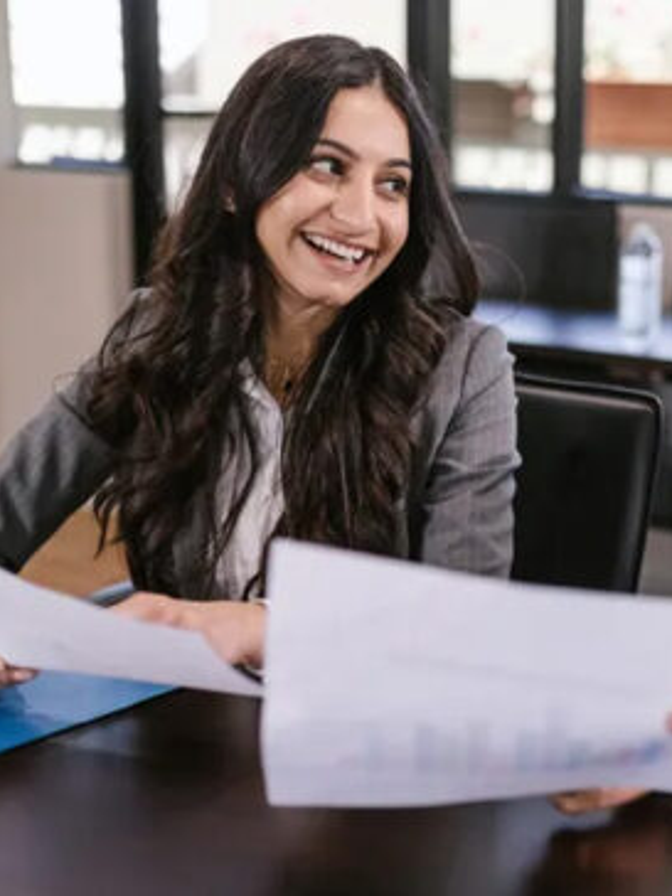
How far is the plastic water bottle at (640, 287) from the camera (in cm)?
323.0
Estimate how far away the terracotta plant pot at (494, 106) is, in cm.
422.3
